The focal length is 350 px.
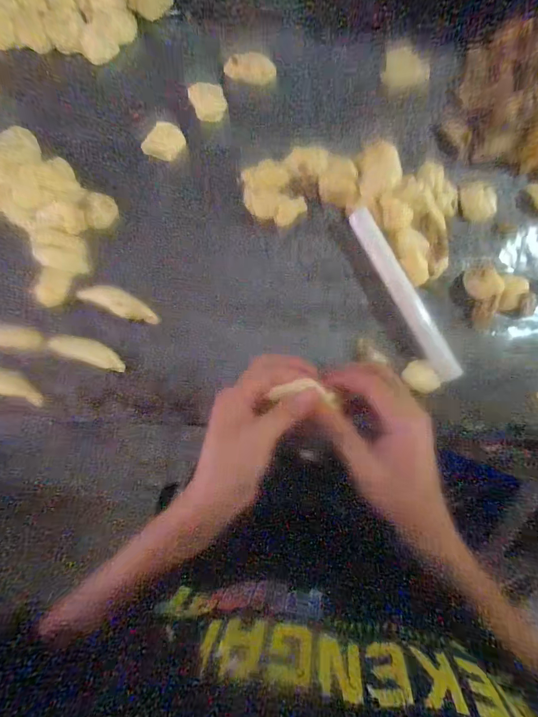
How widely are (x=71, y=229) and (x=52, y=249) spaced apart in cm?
3.3

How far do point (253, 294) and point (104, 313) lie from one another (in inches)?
7.22

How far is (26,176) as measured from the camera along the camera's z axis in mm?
403

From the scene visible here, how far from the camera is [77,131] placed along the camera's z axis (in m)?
0.42

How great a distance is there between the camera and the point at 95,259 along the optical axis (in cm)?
43.0

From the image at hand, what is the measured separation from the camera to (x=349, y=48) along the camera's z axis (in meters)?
0.44

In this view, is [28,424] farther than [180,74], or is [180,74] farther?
[180,74]

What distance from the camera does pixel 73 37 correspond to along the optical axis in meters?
0.43

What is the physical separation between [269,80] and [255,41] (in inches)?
2.36

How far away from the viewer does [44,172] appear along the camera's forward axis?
0.41 metres

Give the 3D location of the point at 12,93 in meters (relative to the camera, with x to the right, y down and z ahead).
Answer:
(-0.311, -0.321, 0.425)

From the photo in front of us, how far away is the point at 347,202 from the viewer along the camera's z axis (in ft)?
1.42

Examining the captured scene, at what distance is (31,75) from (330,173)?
0.38 m

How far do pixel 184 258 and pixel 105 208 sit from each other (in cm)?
10.7

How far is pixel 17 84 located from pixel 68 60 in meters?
0.07

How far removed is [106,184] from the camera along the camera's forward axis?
1.385 ft

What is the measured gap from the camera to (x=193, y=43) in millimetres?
450

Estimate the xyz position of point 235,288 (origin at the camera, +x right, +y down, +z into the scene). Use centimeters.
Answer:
(-4.4, -9.1, 45.4)

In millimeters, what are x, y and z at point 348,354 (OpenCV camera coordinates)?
(99, -5, 436)
